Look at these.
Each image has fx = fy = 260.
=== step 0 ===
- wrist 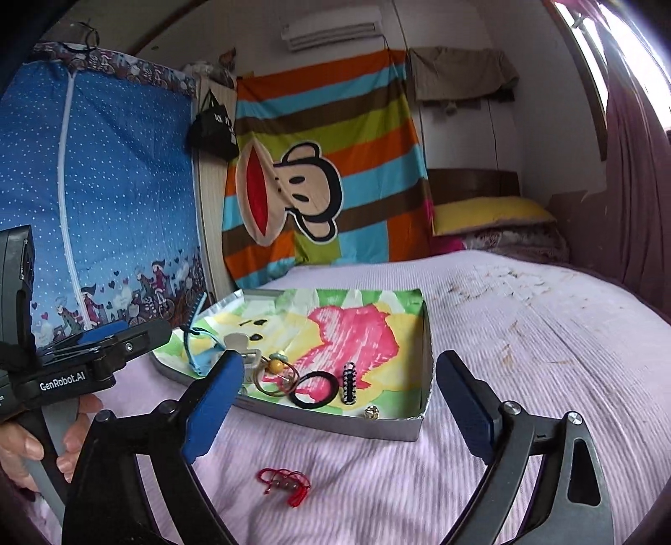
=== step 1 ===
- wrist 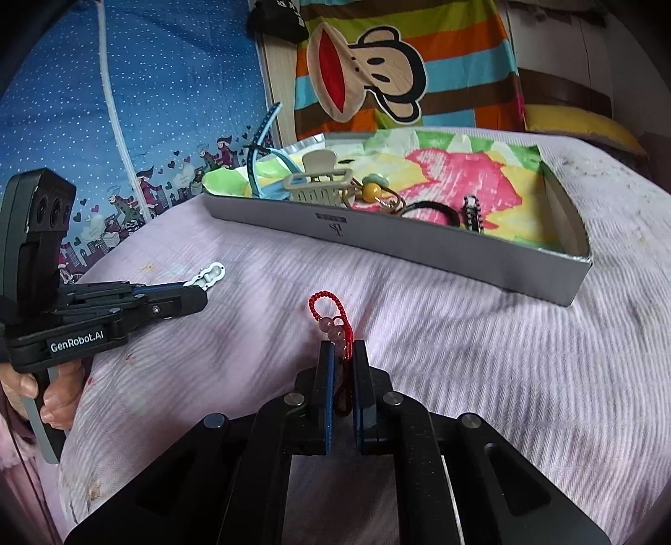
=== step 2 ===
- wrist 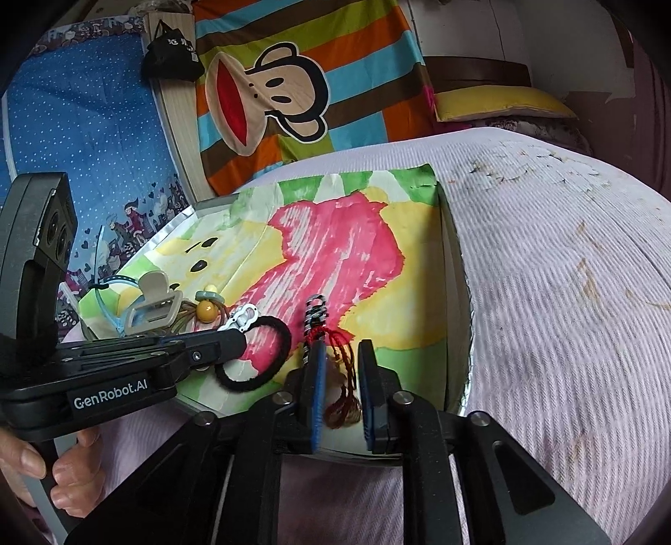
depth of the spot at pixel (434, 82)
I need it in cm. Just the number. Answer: 101.6
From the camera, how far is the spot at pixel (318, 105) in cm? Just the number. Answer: 112.3
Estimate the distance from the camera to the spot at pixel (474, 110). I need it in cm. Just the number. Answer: 72.2
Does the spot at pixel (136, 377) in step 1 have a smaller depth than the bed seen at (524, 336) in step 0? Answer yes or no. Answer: Yes.
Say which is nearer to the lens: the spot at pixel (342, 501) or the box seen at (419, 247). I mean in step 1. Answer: spot at pixel (342, 501)
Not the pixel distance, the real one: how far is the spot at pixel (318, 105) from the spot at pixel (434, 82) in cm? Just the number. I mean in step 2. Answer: 65.7
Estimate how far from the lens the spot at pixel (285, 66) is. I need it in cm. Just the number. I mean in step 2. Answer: 102.7
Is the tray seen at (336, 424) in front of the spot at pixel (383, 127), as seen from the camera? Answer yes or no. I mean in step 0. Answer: Yes.
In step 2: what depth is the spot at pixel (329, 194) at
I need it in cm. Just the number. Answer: 26.7
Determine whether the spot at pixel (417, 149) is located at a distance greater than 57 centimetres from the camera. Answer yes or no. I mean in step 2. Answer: No.
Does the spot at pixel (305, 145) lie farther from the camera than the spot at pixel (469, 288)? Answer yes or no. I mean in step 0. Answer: Yes.
